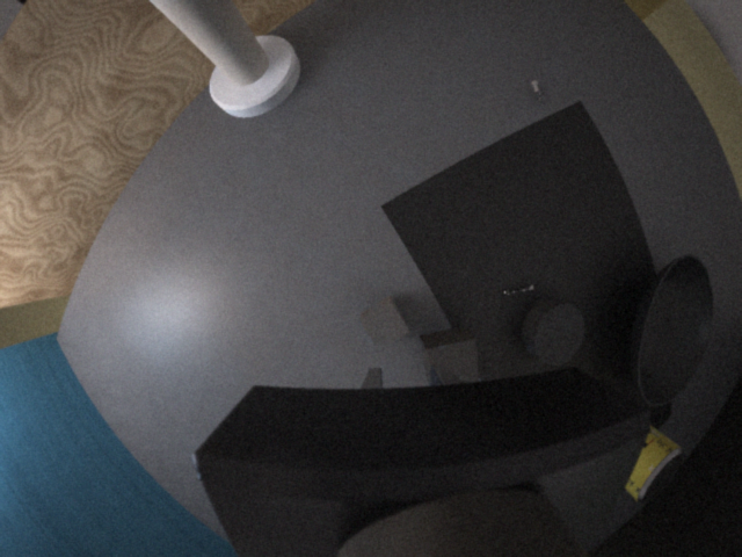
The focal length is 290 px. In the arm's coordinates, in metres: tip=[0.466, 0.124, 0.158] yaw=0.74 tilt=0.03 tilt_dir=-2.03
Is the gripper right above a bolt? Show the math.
Bolt: at (518, 289)
Going straight down, the gripper lands at: (398, 337)
Gap right in the image ≈ 0.107 m
Gap up in the image ≈ 0.031 m
Image right, in the arm's axes = (cos(yaw), sin(yaw)) = (cos(0.74), sin(0.74)) = (0.738, 0.674)
Image up, in the arm's axes = (-sin(yaw), cos(yaw)) = (-0.674, 0.738)
Move = gap right * image right + gap up * image up = 0.107 * (0.738, 0.674) + 0.031 * (-0.674, 0.738) = (0.058, 0.095) m
Goal = tip + move = (0.466, 0.124) + (0.058, 0.095) = (0.524, 0.219) m
Distance to move = sqrt(0.058^2 + 0.095^2) = 0.111 m
Lined up (within 0.02 m)? 0.111 >= 0.02, so no
